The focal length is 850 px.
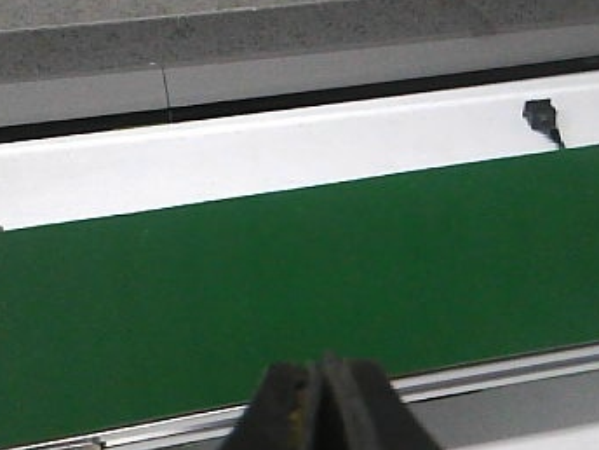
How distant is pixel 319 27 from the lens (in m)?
0.64

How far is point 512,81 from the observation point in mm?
719

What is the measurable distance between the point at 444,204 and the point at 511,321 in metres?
0.09

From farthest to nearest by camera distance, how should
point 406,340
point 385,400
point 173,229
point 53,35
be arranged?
1. point 53,35
2. point 173,229
3. point 406,340
4. point 385,400

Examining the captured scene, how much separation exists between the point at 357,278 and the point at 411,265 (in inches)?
1.22

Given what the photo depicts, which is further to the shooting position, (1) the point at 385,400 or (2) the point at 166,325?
(2) the point at 166,325

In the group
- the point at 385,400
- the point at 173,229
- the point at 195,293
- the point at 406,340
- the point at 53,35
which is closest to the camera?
the point at 385,400

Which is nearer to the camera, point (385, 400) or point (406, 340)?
point (385, 400)

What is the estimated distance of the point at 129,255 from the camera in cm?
47.9

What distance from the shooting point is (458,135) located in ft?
2.17

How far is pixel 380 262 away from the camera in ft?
1.54

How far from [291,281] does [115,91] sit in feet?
0.91

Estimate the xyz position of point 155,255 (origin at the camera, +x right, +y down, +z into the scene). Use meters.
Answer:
(-0.080, 0.017, 0.479)

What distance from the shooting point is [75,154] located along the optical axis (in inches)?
25.88

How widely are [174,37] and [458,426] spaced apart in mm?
347

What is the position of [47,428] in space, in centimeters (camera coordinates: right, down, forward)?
(-11.6, 9.4, 39.9)

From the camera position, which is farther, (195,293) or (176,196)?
(176,196)

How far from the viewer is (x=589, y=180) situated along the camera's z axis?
51.0 centimetres

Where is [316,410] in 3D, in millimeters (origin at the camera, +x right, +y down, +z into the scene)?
(2, 22, 104)

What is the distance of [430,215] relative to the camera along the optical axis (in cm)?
49.3

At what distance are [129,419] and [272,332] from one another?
3.23 inches

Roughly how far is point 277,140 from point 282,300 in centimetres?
23.7

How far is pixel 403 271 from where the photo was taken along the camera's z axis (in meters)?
0.46
